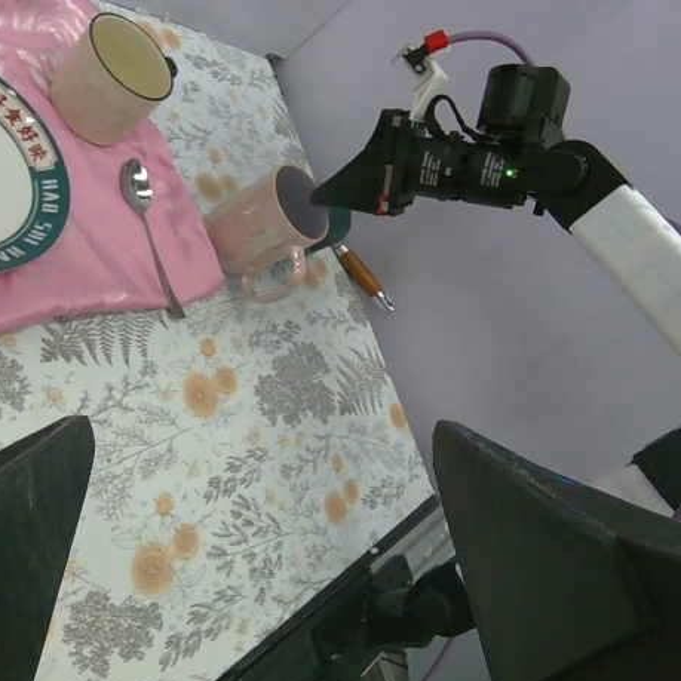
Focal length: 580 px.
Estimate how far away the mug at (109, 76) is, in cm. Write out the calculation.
Actual size ≈ 11.3 cm
Endpoints: (63, 119), (150, 38)
Apparent size = √((150 − 63)² + (119 − 38)²) = 119 px
Depth = focal length × actual size ÷ apparent size = 580 × 11.3 ÷ 119 = 55.1 cm
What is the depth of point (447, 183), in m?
0.55
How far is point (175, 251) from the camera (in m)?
0.60
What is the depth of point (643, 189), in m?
0.67
